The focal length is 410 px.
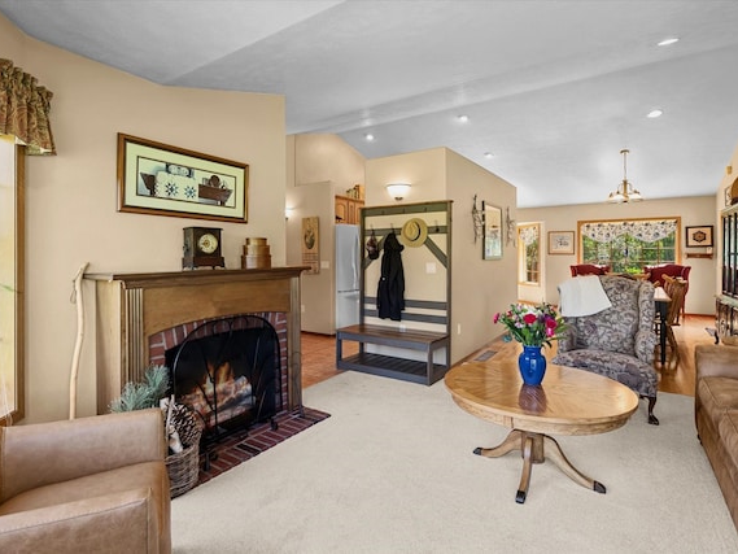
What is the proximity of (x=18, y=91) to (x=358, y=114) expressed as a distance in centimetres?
297

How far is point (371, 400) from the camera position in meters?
3.51

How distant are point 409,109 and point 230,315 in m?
2.89

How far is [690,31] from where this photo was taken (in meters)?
3.02

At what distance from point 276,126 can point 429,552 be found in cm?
320

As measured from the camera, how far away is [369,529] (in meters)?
1.83

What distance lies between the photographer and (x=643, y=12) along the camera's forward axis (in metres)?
2.61

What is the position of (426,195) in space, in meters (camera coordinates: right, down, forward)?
(0.65, -0.92, 4.58)

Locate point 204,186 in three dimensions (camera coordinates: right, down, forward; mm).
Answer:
(-1192, -657, 2935)

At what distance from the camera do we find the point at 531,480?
7.28 ft

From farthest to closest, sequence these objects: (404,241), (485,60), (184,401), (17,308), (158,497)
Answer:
1. (404,241)
2. (485,60)
3. (184,401)
4. (17,308)
5. (158,497)

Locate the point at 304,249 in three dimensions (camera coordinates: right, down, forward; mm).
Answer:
(-1089, -457, 6802)

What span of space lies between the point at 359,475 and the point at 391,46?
271 cm

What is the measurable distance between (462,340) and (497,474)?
261 cm

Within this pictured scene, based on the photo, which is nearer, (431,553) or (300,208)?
(431,553)

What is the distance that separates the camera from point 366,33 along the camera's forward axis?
2523mm

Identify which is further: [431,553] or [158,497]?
[431,553]

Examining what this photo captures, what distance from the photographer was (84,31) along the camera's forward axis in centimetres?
215

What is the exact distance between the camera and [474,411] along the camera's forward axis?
6.93ft

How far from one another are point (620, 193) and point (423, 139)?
3.26 metres

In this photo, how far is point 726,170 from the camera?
21.1 ft

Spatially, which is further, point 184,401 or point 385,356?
point 385,356

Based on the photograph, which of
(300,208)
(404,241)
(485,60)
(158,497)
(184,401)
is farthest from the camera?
(300,208)
